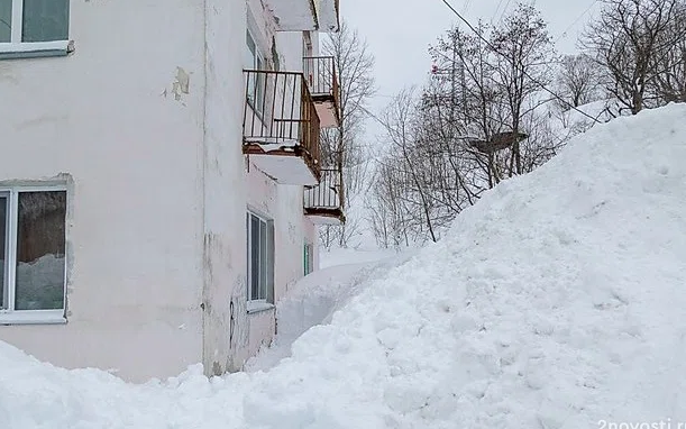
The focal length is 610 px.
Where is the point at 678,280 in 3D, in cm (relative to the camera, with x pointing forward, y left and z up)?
(492, -269, -53)

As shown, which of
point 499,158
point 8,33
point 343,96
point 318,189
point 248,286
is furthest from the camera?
point 343,96

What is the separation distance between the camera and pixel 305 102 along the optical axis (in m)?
8.96

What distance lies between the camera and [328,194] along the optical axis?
626 inches

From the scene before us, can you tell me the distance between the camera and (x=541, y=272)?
5326mm

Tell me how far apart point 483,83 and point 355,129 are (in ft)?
60.6

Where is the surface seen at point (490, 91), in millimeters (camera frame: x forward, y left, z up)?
(18061, -4334, 3625)

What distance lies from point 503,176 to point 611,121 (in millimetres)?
11960

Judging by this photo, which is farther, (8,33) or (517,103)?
(517,103)

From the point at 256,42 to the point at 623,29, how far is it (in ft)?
39.1

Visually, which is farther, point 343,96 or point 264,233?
point 343,96

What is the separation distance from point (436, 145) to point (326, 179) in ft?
20.0

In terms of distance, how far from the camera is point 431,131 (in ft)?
68.1

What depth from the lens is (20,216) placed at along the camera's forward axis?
626 cm

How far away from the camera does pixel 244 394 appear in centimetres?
484

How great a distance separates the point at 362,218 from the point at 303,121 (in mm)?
30685

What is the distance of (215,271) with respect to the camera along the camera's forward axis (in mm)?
6444

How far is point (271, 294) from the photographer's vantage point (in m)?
10.1

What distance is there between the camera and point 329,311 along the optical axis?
1020 centimetres

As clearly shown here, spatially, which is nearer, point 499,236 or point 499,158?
point 499,236

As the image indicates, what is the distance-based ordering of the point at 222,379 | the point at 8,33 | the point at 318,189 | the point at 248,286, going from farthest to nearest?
the point at 318,189 > the point at 248,286 > the point at 8,33 > the point at 222,379

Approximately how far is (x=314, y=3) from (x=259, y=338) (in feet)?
17.9

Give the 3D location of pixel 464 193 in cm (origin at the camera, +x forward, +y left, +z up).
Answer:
(2021, -400, 69)
